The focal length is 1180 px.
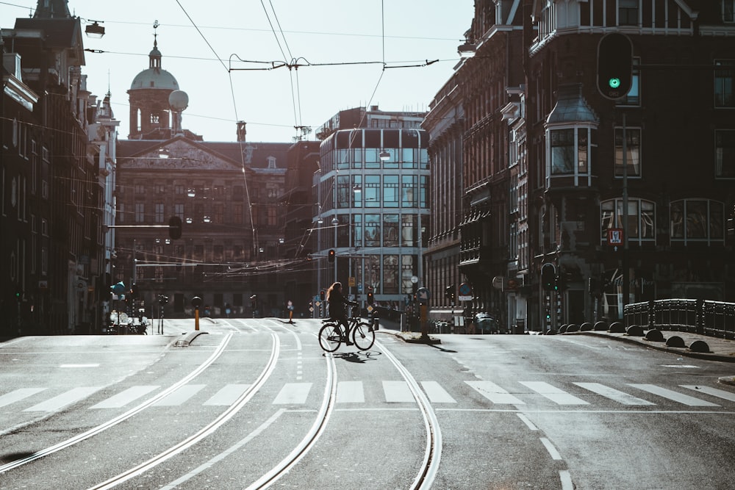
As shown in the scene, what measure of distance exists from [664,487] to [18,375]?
1698 centimetres

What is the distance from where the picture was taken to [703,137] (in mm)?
57312

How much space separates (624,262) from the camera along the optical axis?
136ft

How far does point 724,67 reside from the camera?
71.7 ft

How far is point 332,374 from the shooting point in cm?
2438

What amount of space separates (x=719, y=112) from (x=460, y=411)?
43.9 metres

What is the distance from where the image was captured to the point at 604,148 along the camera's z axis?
5700cm

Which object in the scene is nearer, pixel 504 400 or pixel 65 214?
pixel 504 400

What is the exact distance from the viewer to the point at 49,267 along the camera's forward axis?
67.9 meters

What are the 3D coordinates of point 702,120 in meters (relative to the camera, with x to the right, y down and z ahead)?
(16.23, -6.02, 57.38)

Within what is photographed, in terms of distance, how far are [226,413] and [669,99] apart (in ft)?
146

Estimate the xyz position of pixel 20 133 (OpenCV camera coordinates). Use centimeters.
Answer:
(-1746, -562, 5950)

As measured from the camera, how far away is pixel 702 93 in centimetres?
5738

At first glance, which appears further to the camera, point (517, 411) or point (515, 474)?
point (517, 411)

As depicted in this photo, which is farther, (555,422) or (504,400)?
(504,400)

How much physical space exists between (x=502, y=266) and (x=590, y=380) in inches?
1971

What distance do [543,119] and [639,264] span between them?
9.30 meters

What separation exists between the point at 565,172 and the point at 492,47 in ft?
66.8

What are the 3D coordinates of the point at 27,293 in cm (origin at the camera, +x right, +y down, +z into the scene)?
(-1736, 248, 6047)

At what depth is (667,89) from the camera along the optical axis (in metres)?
57.5

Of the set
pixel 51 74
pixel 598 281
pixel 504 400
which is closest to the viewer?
pixel 504 400

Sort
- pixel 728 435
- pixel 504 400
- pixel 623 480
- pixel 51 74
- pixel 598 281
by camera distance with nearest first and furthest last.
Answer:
pixel 623 480, pixel 728 435, pixel 504 400, pixel 598 281, pixel 51 74

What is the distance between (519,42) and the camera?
71.2 m
